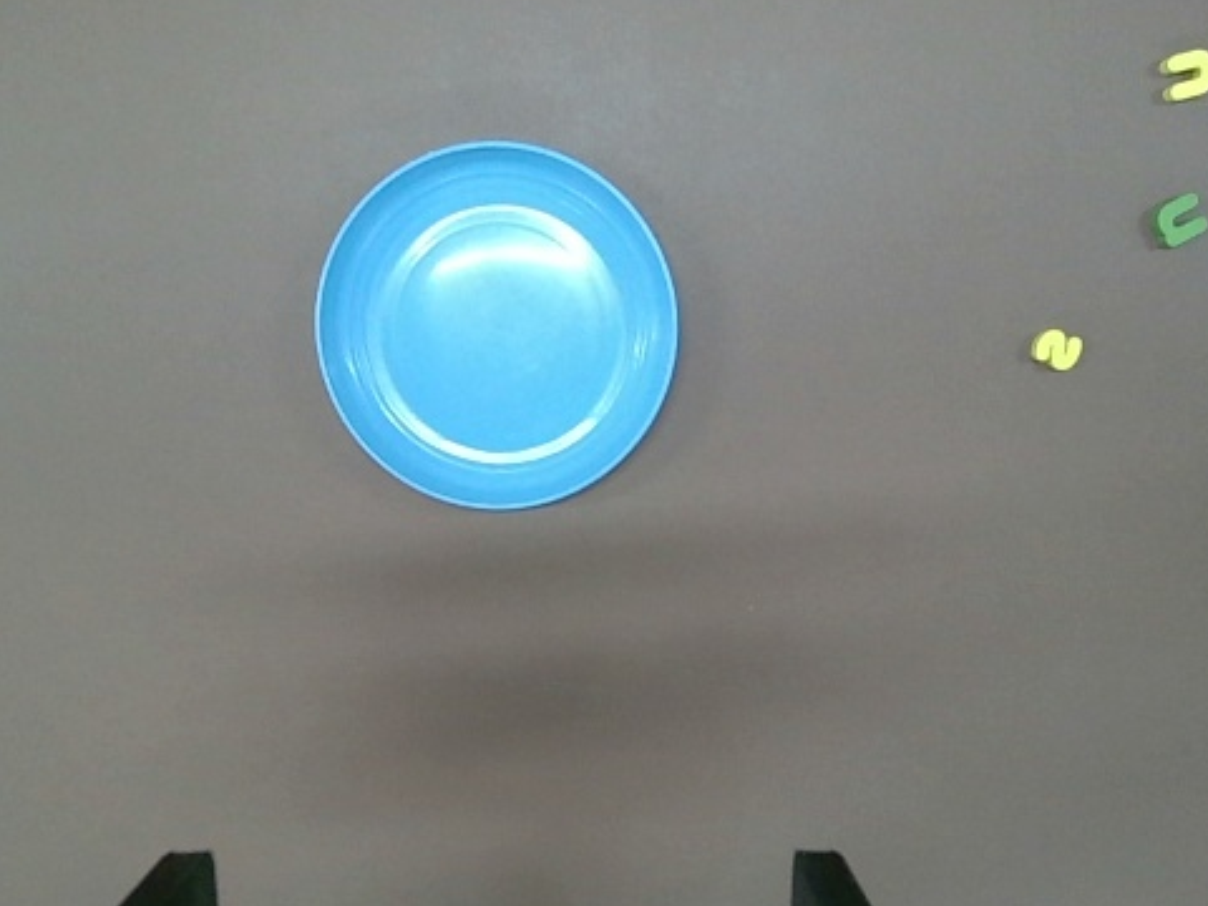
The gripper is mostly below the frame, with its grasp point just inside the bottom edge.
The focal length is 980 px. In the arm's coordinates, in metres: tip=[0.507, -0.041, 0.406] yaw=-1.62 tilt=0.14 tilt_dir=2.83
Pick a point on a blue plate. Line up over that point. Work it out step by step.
Blue plate: at (497, 310)
Spot straight below the gripper: (575, 458)
Error right in the image ≈ -0.042 m
Error up in the image ≈ 0.082 m
Image right, in the arm's axes = (cos(yaw), sin(yaw)) = (cos(-1.62), sin(-1.62)) = (-0.049, -0.999)
Image up, in the arm's axes = (-sin(yaw), cos(yaw)) = (0.999, -0.049)
Move = error right × image right + error up × image up = -0.042 × (-0.049, -0.999) + 0.082 × (0.999, -0.049) = (0.084, 0.038) m
Goal = tip + move = (0.507, -0.041) + (0.084, 0.038) = (0.591, -0.003) m
Length of the move = √(0.084² + 0.038²) = 0.092 m
Lined up before the move (within 0.02 m)? 0.092 ≥ 0.02, so no
